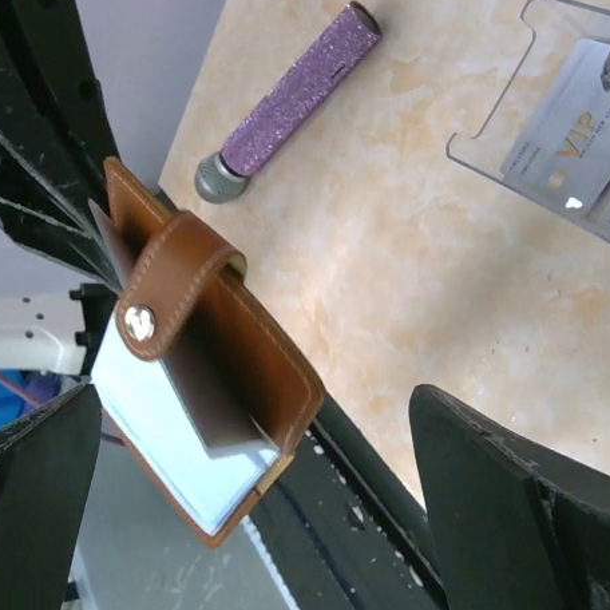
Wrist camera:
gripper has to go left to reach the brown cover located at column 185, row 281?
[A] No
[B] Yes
B
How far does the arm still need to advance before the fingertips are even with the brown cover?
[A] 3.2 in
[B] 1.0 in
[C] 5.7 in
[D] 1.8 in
B
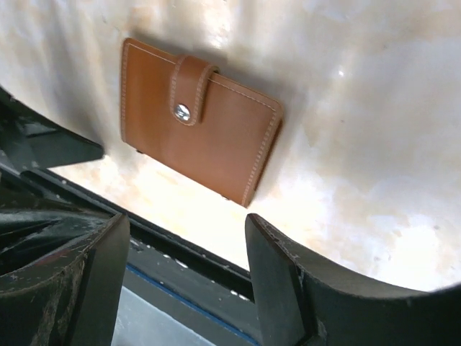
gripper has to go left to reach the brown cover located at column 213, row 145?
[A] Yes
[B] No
B
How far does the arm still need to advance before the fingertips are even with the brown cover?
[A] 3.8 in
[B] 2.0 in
B
